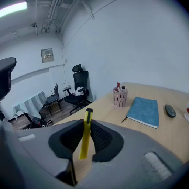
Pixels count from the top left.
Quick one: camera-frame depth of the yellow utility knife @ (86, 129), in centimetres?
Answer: 9.7 centimetres
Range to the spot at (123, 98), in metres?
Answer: 0.270 metres
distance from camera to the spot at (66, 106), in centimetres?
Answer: 165.4 centimetres
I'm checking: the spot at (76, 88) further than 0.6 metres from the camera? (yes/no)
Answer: Yes
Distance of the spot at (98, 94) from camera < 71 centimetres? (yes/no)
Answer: No
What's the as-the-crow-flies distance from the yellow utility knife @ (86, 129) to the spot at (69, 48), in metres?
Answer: 2.142 metres
